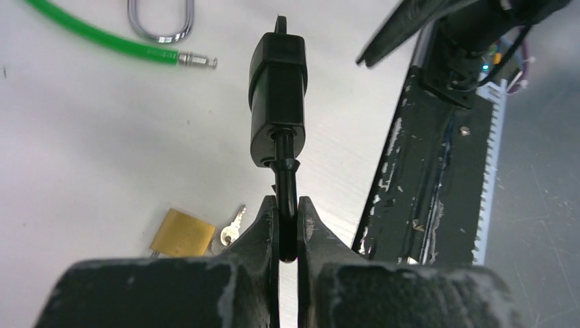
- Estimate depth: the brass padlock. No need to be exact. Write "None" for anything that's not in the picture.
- Somewhere near 21 cm.
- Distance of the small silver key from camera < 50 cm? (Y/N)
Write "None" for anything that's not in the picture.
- Y
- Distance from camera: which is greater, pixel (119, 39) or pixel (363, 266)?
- Pixel (119, 39) is more distant.
